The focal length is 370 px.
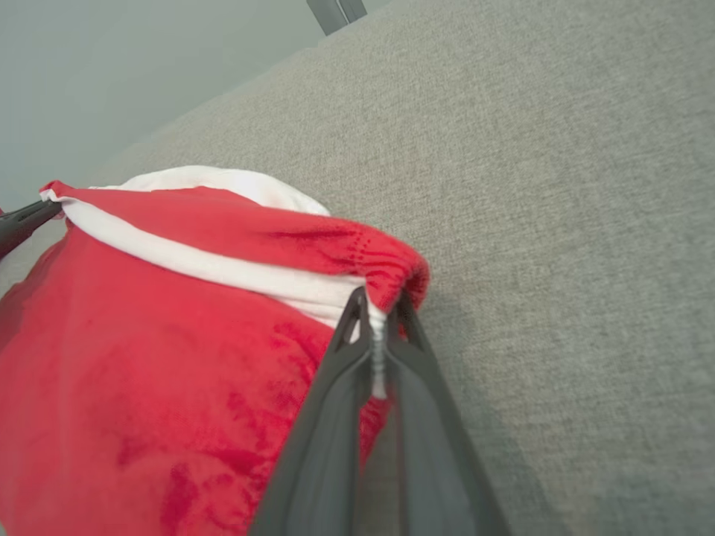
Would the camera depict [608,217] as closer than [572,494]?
No

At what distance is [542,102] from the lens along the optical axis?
130 mm

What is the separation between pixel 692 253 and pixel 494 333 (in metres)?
0.053

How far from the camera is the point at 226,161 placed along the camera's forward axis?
21.3cm

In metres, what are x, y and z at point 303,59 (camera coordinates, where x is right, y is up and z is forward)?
(-0.037, 0.143, 0.247)

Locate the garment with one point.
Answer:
(135,372)

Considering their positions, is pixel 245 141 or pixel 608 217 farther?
pixel 245 141

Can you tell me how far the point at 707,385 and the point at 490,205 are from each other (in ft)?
0.237

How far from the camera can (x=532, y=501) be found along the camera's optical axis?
82mm

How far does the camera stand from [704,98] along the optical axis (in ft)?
0.343

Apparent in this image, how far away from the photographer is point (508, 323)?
101 millimetres

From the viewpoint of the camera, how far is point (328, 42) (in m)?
0.239

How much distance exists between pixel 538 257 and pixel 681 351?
0.040 meters

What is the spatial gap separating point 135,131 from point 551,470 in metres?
0.730

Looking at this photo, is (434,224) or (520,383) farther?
(434,224)

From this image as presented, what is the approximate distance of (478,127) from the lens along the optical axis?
138 mm

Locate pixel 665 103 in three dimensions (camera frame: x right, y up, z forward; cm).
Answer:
(9.7, 5.2, 10.9)

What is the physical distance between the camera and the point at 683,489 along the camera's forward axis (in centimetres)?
7.2
